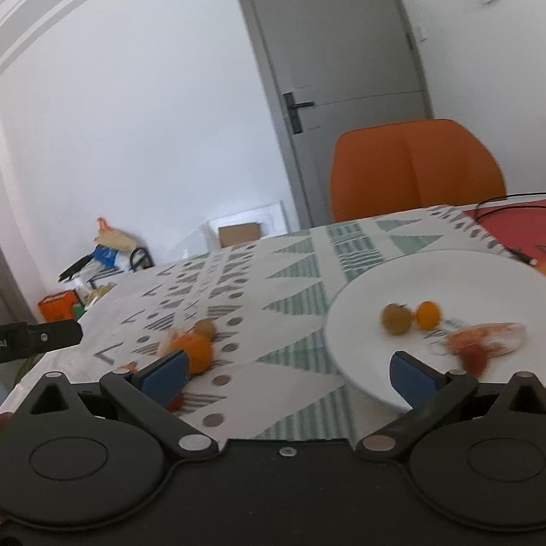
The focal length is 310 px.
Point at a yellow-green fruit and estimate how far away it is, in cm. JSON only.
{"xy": [396, 317], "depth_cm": 25.6}
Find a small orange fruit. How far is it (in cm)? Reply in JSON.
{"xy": [429, 313], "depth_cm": 24.7}
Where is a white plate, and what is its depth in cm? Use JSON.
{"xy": [476, 287], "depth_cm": 26.7}
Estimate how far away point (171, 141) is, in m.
1.64
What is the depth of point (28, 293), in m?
2.04
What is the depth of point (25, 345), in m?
0.14
